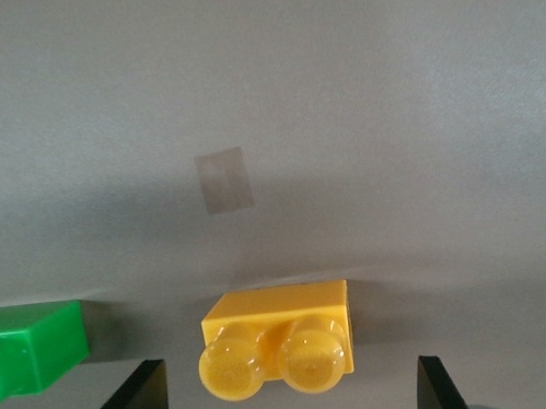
If a plan requires the green brick seen at (18,357) to be right of the gripper in the camera view, is that requirement met?
=> no
Pushed sideways the long way to the frame's border, which border does the green brick seen at (18,357) hit, left or right?
=> right
